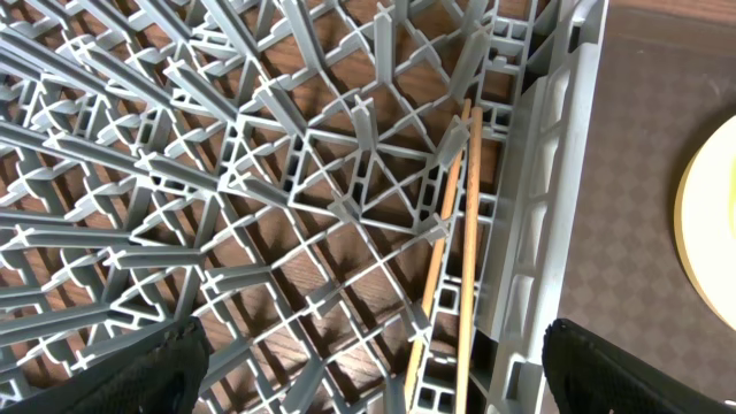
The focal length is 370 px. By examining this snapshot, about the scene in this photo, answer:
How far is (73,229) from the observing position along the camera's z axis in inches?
9.40

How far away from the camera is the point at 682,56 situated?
28.2cm

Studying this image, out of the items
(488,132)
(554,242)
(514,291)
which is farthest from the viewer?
(488,132)

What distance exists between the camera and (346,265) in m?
0.272

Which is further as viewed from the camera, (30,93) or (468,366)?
(30,93)

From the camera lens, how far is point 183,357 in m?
0.089

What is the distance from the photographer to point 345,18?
285 mm

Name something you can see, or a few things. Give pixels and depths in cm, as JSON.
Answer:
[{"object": "chopsticks", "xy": [469, 230], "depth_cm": 24.9}]

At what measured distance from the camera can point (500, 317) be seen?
8.76 inches

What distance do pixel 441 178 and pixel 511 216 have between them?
58 millimetres

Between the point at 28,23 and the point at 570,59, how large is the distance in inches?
15.51

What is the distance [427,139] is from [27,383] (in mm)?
340

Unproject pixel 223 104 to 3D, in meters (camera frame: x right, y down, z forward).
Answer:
(-0.109, -0.077, 0.275)

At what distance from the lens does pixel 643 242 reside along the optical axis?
267mm

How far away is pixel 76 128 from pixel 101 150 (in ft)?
0.252

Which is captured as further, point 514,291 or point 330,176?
point 330,176

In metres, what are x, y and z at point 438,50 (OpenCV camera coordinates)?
(0.052, -0.121, 0.285)

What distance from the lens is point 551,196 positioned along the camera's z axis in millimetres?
195
